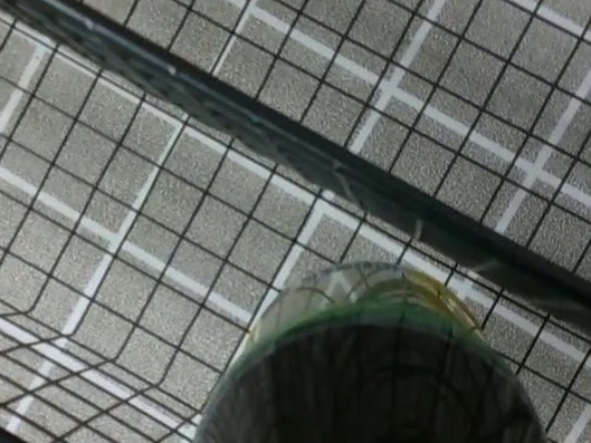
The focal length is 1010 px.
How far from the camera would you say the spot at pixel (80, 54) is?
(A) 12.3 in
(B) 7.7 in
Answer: A
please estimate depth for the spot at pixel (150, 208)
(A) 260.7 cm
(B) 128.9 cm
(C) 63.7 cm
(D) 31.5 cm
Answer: D
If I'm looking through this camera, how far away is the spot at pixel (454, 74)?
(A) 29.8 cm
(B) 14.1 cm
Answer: A
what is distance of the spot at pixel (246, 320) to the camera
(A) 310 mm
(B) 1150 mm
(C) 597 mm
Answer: A
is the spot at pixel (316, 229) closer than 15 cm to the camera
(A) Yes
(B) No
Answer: B
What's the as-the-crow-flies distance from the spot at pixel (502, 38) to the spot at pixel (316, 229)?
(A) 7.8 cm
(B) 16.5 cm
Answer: A
